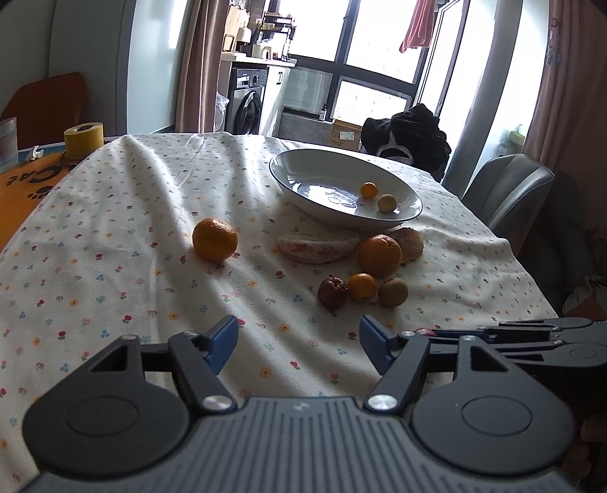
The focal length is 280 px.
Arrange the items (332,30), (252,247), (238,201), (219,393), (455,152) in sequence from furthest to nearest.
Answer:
(332,30)
(455,152)
(238,201)
(252,247)
(219,393)

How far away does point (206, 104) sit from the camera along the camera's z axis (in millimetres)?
1169

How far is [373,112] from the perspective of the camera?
2590 mm

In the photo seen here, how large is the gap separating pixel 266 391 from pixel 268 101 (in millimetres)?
2429

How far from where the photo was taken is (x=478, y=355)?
78 millimetres

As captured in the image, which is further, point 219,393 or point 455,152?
point 455,152

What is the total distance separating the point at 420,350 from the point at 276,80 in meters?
2.547

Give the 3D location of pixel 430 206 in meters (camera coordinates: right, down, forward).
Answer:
(0.225, -0.081, 0.445)

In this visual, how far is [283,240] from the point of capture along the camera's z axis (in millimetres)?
266

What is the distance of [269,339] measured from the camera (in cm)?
18.9

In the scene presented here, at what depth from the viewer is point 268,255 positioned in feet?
0.849

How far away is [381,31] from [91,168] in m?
2.860

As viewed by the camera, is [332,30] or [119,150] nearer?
[119,150]

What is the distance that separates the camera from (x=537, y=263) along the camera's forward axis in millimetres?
1038

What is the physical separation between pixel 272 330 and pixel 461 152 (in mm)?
1414

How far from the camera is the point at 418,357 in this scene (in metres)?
0.078

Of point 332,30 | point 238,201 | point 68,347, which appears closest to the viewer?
point 68,347

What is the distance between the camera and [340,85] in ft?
8.195

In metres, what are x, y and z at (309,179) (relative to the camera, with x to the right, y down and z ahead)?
(0.015, -0.106, 0.399)

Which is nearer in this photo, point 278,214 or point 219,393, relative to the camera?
point 219,393

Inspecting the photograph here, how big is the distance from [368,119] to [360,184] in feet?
3.253

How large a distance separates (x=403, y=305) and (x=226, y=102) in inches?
59.14

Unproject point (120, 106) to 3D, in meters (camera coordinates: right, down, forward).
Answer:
(-0.619, -0.508, 0.733)
